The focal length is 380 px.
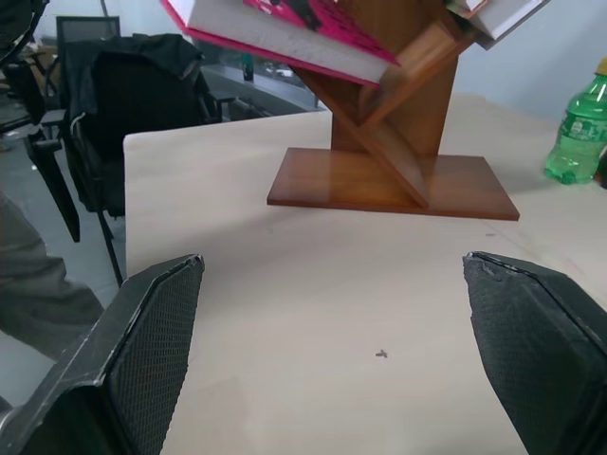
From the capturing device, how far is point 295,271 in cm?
34.9

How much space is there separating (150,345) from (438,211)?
1.317 ft

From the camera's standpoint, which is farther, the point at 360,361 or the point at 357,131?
the point at 357,131

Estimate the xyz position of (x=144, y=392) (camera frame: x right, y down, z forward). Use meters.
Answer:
(-0.027, 0.029, 0.065)

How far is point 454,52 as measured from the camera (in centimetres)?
34.6

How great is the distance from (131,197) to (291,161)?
0.221 metres

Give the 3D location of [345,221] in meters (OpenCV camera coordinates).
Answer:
(0.052, -0.007, 0.419)

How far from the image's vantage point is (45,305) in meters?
0.884

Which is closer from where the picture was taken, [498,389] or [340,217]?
[498,389]

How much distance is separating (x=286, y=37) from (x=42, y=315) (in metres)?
0.930

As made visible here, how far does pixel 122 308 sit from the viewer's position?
0.226 ft

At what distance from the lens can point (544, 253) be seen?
0.369 meters

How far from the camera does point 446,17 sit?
358mm

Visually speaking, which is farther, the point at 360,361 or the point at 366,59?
the point at 366,59

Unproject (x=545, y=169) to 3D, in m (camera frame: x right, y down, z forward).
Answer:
(0.337, -0.081, 0.508)

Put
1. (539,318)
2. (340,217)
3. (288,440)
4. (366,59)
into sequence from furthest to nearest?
(340,217), (366,59), (288,440), (539,318)

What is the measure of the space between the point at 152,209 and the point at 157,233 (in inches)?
2.24

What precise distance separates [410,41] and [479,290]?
0.480 meters

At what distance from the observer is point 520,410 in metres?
0.074

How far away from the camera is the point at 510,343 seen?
7.7 cm

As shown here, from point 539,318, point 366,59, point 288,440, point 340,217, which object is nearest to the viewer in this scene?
point 539,318

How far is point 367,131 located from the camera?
398 millimetres

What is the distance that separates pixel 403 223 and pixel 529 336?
353 millimetres
